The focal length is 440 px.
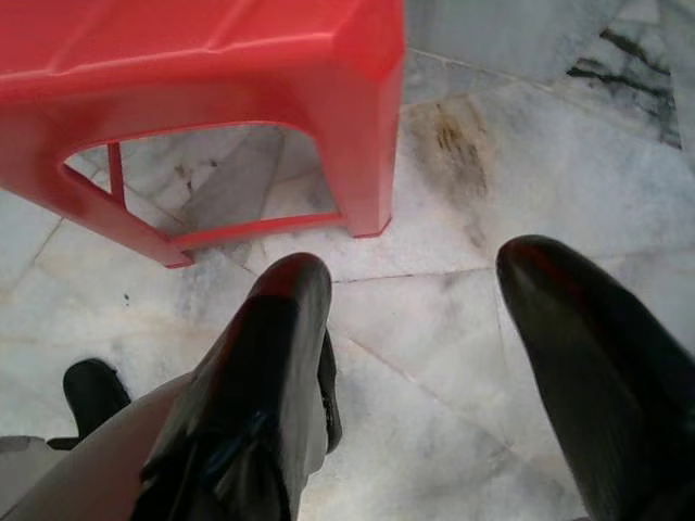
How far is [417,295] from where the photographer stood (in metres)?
0.629

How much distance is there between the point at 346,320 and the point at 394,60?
45.8 centimetres

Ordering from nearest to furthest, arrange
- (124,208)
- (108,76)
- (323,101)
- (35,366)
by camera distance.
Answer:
1. (108,76)
2. (323,101)
3. (124,208)
4. (35,366)

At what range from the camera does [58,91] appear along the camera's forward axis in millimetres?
186

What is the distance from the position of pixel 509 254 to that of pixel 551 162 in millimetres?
625

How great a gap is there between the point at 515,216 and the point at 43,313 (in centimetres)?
68.6

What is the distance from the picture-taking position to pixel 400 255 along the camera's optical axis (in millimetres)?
632

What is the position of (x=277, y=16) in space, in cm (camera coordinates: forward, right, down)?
(17.7, -2.9, -9.8)

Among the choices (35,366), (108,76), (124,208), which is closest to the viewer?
(108,76)

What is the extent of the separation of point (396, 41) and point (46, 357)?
0.647m

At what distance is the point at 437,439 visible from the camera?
613 mm

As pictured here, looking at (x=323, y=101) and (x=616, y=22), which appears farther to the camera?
(x=616, y=22)

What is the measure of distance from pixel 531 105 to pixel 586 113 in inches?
3.34

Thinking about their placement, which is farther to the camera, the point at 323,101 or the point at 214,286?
the point at 214,286

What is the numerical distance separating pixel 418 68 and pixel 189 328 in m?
0.506

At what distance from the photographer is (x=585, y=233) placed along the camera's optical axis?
0.644m

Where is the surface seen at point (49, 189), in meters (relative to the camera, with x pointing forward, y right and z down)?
(0.301, -0.206, -0.047)

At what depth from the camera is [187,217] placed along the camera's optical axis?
0.633 m

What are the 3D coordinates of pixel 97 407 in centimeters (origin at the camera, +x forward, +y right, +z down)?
(57.2, -32.8, 19.6)

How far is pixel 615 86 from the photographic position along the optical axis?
25.81 inches

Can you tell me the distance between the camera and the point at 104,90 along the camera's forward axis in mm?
188

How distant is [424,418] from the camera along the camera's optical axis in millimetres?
617

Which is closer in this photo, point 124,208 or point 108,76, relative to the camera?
point 108,76
